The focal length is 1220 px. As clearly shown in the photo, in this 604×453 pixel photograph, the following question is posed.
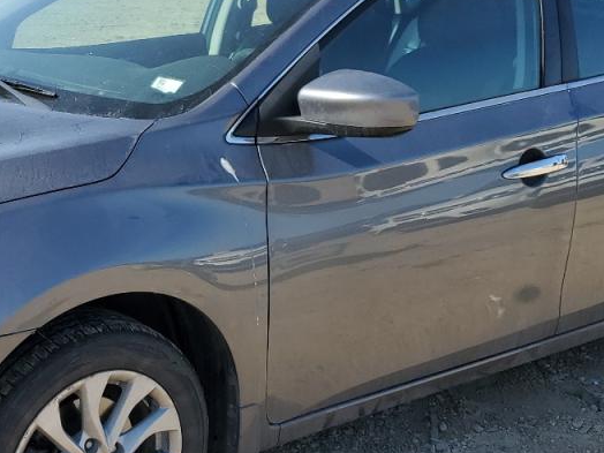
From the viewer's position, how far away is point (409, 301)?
11.9 feet

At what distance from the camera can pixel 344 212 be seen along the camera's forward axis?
11.1 ft

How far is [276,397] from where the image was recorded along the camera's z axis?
338 cm

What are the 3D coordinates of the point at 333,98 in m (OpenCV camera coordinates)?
(0.08, -0.33, 3.19)

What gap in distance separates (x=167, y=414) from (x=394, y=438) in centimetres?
126

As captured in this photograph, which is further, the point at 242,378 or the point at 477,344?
the point at 477,344

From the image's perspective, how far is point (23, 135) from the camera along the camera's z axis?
3094 millimetres

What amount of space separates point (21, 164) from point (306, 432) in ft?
3.92

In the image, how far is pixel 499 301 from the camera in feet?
12.9

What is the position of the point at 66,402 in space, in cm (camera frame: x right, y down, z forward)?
(-58, 44, 296)

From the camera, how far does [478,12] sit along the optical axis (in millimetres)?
3928

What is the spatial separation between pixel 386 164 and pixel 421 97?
307 millimetres

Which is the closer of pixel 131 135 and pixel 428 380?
pixel 131 135

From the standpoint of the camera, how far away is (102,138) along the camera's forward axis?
3076mm

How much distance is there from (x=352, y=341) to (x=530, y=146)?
890mm

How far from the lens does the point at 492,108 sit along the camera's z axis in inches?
151

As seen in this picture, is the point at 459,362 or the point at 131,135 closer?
the point at 131,135

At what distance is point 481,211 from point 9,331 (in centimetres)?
160

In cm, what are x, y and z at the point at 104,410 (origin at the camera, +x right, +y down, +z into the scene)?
(-50, 47, 304)

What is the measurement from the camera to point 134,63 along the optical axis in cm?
359

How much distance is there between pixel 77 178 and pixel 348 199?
2.67 feet
